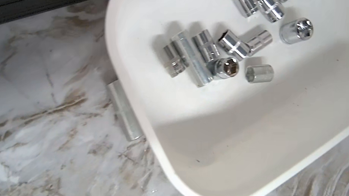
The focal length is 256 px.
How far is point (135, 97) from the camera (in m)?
0.155
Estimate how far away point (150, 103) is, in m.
0.219
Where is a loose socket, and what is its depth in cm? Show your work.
Pixel: (123, 110)
Endpoints: (110, 83), (136, 139)
Apparent size = √((136 − 110)² + (139 − 83)²) = 62 px
Actual size ≈ 4.7 cm
Distance = focal length × actual size ÷ apparent size = 256 × 4.7 ÷ 62 = 19.4 cm
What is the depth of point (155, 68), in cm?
22.1
